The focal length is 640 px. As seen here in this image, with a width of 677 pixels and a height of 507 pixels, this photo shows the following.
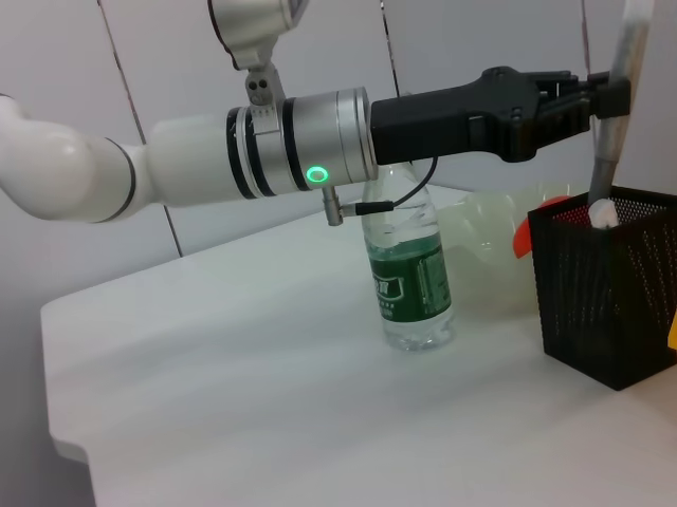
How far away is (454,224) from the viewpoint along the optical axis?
2.261ft

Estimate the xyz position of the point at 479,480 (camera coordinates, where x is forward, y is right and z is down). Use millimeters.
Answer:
(370, 77, 129)

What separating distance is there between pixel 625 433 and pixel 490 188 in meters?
0.56

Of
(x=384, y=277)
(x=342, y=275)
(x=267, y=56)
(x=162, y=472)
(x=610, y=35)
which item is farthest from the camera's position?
(x=342, y=275)

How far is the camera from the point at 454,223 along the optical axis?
0.69 metres

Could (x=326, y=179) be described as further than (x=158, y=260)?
No

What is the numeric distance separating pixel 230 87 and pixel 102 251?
29.4cm

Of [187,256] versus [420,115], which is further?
[187,256]

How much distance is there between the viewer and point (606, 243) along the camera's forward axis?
1.270 feet

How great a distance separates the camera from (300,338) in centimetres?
60.0

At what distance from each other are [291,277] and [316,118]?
375 millimetres

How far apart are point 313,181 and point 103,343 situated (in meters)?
0.38

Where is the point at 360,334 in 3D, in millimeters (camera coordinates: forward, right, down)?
(581, 13, 72)

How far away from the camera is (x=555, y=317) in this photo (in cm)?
45.5

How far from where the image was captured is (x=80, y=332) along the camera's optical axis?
73.9 cm

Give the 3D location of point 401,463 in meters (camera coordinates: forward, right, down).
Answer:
(0.398, 0.034, 0.129)

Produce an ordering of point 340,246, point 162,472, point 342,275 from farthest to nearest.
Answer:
point 340,246 → point 342,275 → point 162,472

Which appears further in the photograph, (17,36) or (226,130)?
(17,36)

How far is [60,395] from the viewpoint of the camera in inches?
23.31

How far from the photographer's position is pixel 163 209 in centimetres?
92.2

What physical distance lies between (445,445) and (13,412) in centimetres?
72.1

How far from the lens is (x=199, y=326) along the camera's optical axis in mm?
679

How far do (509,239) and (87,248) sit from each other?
571 millimetres
